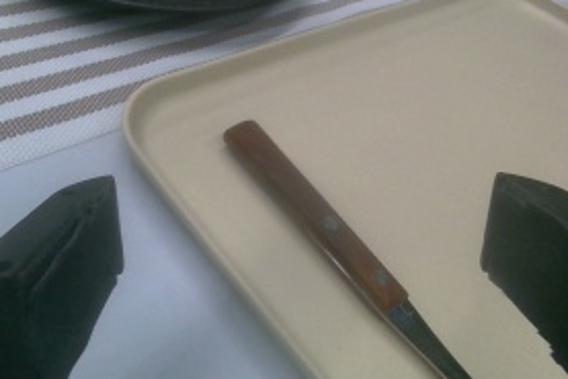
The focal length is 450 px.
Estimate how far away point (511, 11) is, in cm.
36.5
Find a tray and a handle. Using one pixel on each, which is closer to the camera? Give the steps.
Tray: at (468, 85), depth ≈ 27.8 cm
Handle: at (259, 154), depth ≈ 19.0 cm
Compare the depths: 19.0 < 27.8
Answer: handle
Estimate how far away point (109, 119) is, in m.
0.203
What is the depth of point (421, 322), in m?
0.158
